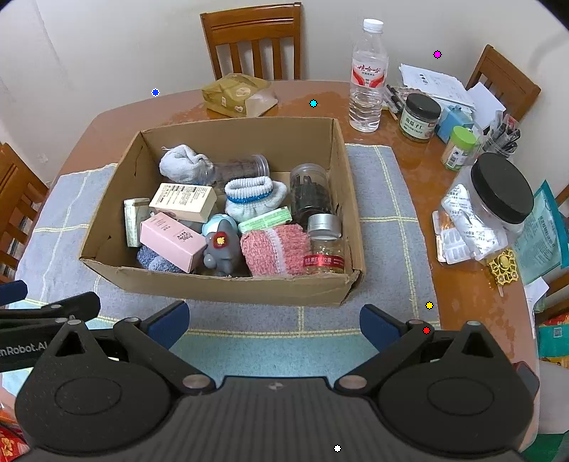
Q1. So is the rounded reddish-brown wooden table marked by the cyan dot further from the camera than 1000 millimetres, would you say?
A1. no

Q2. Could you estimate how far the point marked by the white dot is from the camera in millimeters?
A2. about 36 millimetres

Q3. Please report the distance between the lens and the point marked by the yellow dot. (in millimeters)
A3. about 288 millimetres

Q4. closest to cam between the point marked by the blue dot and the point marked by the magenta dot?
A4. the point marked by the magenta dot

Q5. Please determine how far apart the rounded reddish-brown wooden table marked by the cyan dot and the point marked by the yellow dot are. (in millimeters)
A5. about 453 millimetres

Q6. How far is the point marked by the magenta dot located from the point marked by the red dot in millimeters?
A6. about 1324 millimetres

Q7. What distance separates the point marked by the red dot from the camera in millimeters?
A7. about 79 millimetres

